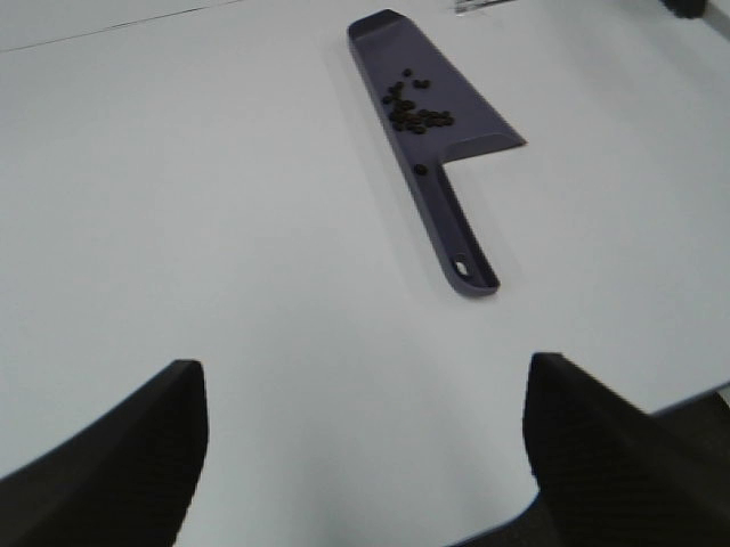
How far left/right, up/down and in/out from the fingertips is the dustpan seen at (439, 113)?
right 7.7 cm / up 0.5 cm / forward 42.5 cm

